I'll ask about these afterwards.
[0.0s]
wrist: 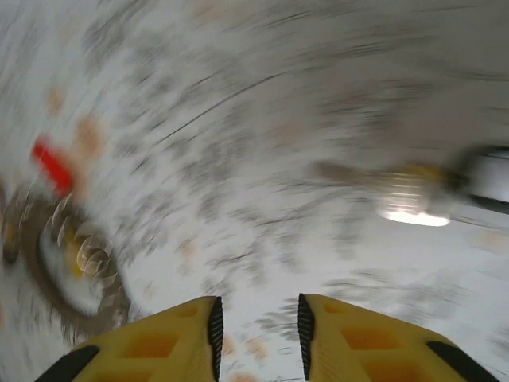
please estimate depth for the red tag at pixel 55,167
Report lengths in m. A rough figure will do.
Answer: 0.23 m.
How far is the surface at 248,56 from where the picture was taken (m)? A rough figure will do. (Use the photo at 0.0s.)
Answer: 0.13 m.
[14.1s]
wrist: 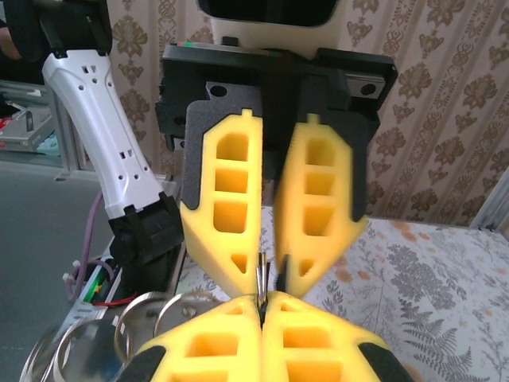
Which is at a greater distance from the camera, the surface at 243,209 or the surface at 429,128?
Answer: The surface at 429,128.
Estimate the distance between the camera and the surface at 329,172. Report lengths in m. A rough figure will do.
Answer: 0.11 m.
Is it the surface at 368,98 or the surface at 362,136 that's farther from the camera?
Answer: The surface at 368,98.
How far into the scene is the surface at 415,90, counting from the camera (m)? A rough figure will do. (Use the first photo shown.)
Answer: 0.11 m.
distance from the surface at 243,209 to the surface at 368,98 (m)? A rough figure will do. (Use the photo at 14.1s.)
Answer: 0.08 m.
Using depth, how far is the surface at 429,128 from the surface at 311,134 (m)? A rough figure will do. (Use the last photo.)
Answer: 0.68 m.
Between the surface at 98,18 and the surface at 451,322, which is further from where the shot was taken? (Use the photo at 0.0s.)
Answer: The surface at 98,18.
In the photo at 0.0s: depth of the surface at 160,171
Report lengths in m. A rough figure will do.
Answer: 0.18 m.
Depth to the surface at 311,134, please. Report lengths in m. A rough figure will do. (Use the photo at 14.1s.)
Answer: 0.11 m.
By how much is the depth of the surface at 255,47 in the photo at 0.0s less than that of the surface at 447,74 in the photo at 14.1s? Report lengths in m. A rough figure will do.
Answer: 0.48 m.
